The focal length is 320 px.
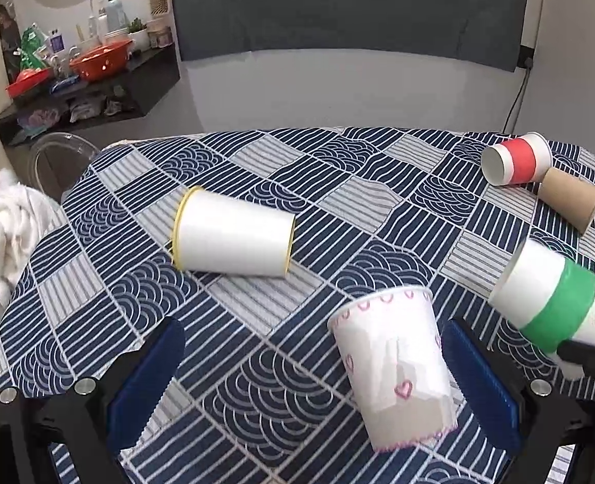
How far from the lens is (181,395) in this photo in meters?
0.203

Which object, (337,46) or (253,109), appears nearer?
(337,46)

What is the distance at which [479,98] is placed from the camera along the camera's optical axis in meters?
0.919

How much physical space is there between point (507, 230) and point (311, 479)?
0.319m

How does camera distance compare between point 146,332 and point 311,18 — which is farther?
point 311,18

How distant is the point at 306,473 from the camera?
0.544 feet

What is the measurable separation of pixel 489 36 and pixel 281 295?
1.084 m

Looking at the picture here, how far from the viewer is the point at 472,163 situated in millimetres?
397

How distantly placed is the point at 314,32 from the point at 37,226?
0.933 m

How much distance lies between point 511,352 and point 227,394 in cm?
22.8

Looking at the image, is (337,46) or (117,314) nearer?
(117,314)

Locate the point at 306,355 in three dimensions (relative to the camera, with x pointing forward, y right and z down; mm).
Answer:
(226, 6, 84)

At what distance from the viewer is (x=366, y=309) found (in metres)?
0.176

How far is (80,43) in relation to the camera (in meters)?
0.713

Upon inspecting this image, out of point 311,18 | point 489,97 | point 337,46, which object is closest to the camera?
point 311,18

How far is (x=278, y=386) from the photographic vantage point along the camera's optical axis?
21.0 centimetres

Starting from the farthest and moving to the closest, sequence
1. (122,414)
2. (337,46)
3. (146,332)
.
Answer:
(337,46)
(146,332)
(122,414)

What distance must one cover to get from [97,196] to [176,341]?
363 mm

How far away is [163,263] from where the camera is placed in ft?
0.948

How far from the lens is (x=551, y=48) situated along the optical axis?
0.651 metres

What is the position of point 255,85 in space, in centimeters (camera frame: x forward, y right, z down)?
(94.0, -13.9, -50.6)

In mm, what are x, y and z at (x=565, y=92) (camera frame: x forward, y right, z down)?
(653, 845, -469)

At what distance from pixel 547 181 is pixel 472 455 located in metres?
0.340
